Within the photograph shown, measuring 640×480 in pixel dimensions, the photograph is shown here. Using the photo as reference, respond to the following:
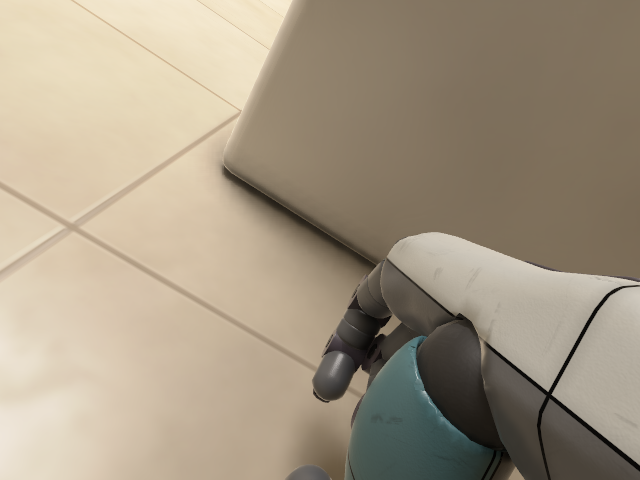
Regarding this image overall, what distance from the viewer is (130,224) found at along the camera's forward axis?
0.956 feet

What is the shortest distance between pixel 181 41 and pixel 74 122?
29.5cm

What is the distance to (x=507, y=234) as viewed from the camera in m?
0.36

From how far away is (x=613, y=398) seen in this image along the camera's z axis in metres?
0.06

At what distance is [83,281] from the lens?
0.24m

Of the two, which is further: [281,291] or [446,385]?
[281,291]

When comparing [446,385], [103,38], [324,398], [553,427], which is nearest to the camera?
[553,427]

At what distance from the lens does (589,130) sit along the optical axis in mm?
300

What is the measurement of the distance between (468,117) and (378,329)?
0.653 ft

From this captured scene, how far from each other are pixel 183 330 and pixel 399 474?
19.6 cm

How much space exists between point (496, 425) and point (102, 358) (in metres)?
0.21

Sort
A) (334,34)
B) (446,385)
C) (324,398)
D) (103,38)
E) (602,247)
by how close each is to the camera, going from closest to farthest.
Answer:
(446,385) → (324,398) → (334,34) → (602,247) → (103,38)

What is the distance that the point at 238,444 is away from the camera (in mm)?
223

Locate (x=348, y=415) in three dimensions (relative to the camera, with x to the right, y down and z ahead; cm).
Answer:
(2.0, 12.2, 27.4)

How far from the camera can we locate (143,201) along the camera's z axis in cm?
31.4

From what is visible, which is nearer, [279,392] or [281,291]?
[279,392]

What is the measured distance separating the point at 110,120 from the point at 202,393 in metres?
0.27

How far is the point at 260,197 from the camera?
400 millimetres

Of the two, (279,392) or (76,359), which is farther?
(279,392)

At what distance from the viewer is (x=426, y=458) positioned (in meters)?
0.09

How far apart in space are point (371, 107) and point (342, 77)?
0.03m

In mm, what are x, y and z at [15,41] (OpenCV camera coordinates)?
(-287, -187, 370)

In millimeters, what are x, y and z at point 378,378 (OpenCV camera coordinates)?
(15, 36, 104)
